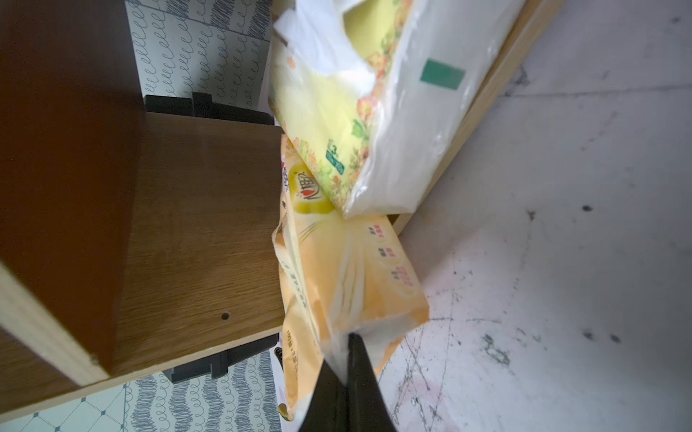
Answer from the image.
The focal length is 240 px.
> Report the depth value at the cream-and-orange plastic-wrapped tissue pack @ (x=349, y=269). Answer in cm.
It's roughly 9.6 centimetres from the lens.
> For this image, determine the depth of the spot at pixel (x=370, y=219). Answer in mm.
Its depth is about 116 millimetres.
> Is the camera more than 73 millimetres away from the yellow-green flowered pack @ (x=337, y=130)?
Yes.
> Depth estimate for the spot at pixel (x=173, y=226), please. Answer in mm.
Maybe 193 millimetres.
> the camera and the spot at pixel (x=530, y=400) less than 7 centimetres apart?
No.
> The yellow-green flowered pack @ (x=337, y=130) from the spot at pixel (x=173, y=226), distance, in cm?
It comes to 16.7 centimetres.
